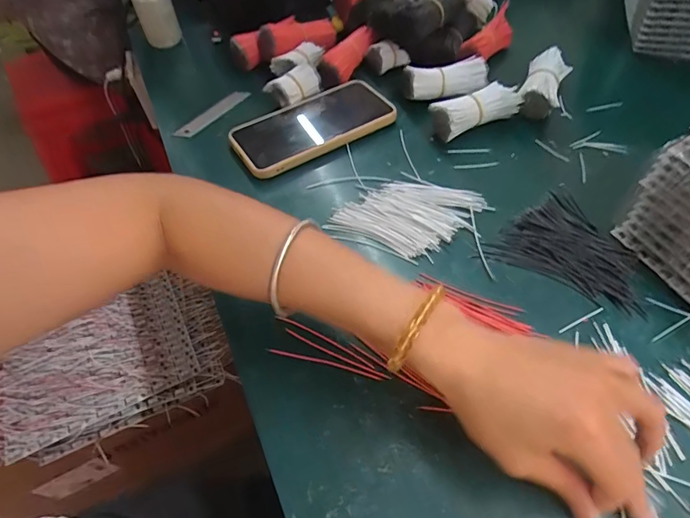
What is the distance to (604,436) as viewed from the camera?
0.22 metres

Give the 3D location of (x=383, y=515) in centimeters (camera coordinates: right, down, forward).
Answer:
(2.2, 14.8, 25.7)

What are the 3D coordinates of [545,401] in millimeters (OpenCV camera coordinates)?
(100, 71, 223)

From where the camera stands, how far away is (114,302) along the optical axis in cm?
67.8

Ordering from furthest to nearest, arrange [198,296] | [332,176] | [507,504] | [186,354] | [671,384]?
[198,296], [186,354], [332,176], [671,384], [507,504]

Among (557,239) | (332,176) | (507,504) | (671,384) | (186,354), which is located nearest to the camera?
(507,504)

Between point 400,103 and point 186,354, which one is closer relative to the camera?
point 400,103

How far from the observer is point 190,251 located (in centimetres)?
28.0

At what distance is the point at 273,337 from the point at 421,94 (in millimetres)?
301

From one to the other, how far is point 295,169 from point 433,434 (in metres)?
0.27

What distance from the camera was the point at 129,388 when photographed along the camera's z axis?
59.3 cm

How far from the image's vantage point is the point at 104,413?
573 mm

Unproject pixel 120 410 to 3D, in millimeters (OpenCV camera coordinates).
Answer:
(-291, 196, 579)

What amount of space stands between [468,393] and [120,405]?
1.678ft

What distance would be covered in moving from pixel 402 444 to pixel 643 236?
254mm

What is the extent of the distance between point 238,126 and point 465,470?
373 mm

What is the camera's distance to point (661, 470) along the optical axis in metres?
0.26

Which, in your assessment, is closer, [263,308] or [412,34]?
[263,308]

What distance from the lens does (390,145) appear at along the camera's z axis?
1.486 ft

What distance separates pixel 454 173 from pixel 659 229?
0.565ft

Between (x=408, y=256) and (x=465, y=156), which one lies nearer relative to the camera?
(x=408, y=256)

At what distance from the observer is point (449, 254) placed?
368mm

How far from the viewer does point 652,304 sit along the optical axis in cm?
33.0
